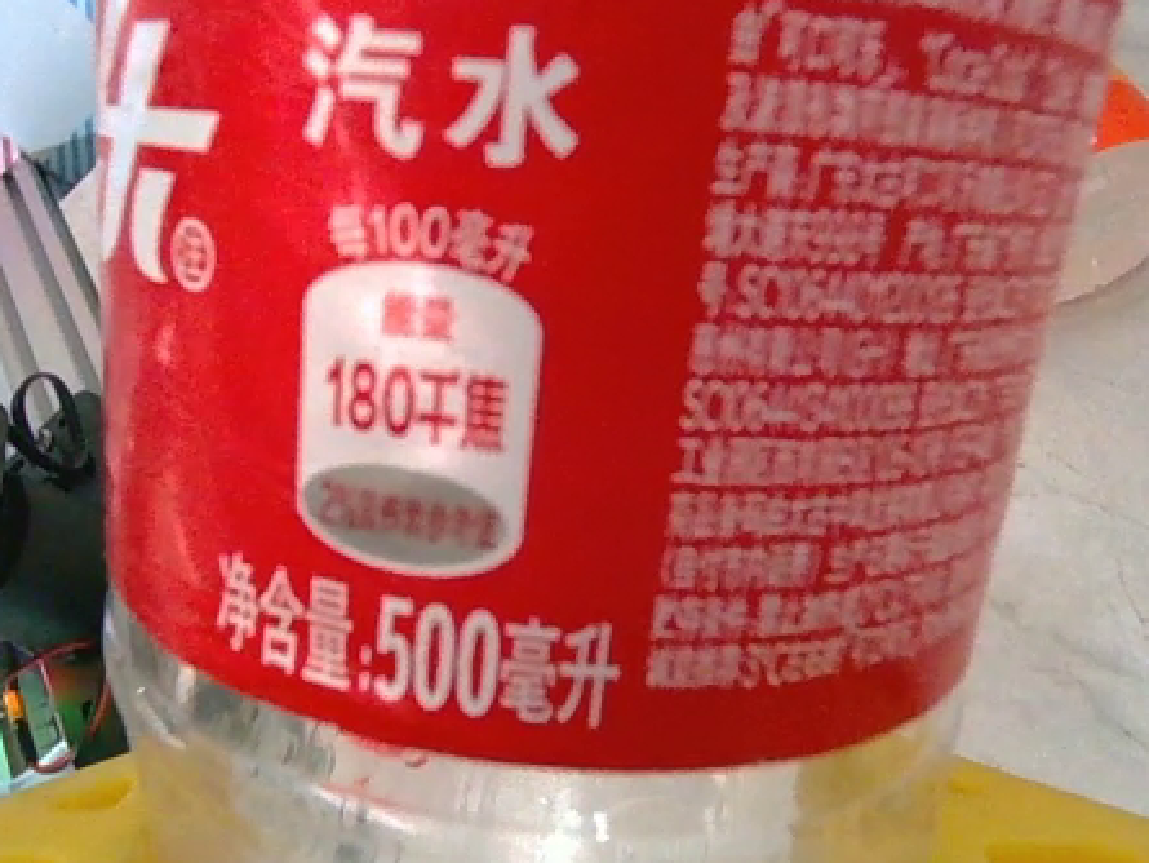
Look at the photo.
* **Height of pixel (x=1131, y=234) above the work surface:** 30 millimeters
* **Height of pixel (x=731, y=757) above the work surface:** 242 millimeters
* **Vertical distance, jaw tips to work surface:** 211 millimeters
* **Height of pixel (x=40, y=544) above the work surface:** 57 millimeters
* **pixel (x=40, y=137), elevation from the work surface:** 0 millimeters
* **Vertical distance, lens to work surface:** 299 millimeters
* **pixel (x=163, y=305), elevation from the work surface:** 265 millimeters
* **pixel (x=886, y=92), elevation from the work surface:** 256 millimeters
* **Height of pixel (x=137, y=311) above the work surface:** 264 millimeters
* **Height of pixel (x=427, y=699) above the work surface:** 253 millimeters
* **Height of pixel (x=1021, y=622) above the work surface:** 0 millimeters
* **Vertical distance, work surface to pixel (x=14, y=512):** 69 millimeters
